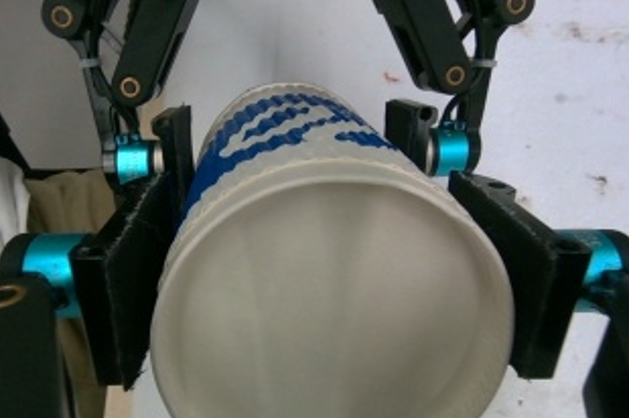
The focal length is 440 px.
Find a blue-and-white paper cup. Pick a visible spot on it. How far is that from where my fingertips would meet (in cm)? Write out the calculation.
Where the fingertips would meet: pixel (309, 252), depth ≈ 11.2 cm
Blue-and-white paper cup: pixel (331, 329), depth ≈ 7.8 cm
Forward = object depth - fingertip depth = 7.8 - 11.2 = -3.4 cm
Right of the fingertips ≈ 0.1 cm
Down from the fingertips ≈ 1.2 cm
Straight-line distance = √(forward² + right² + down²) = √((-3.4)² + 0.1² + 1.2²) = 3.6 cm
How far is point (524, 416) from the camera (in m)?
0.202
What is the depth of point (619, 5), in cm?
31.4
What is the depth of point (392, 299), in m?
0.076
